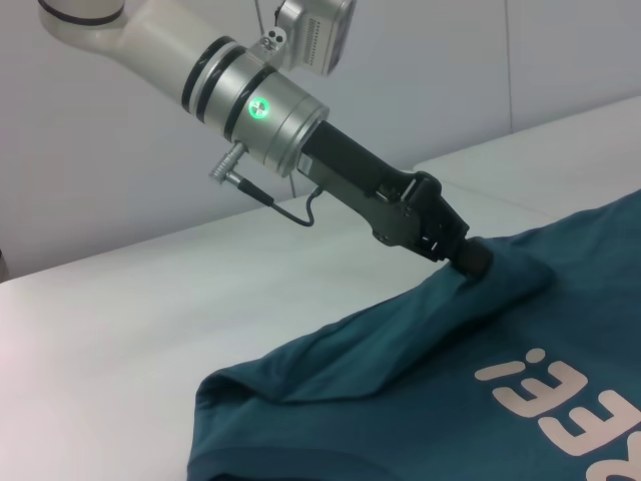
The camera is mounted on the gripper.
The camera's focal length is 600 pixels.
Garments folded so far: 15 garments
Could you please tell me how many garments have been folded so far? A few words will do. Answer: 15 garments
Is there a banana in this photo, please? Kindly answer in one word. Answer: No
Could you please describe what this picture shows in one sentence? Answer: A robot arm with a black gripper is holding a fold of dark teal fabric with pale lettering on a white surface.
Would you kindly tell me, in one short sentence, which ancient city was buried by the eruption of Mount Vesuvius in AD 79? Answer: The Roman city of Pompeii was buried by that eruption.
Along the viewing direction, how far away is the shirt located at 421,402? Answer: About 40.4 centimetres.
